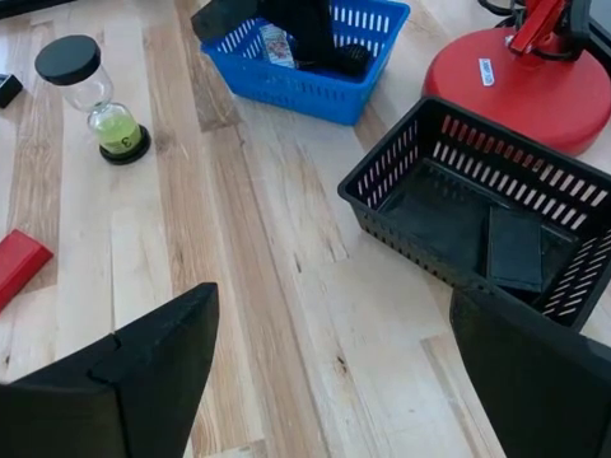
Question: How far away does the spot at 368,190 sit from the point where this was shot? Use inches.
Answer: Roughly 11.6 in from the viewpoint.

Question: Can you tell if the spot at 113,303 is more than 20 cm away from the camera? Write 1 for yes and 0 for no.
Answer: 1

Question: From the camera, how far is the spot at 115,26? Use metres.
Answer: 0.483 m.

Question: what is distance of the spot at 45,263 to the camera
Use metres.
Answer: Estimated at 0.320 m.

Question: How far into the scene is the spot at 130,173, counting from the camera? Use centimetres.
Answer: The spot at 130,173 sits about 36.2 cm away.

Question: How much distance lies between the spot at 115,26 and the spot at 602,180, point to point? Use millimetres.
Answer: It comes to 512 mm.

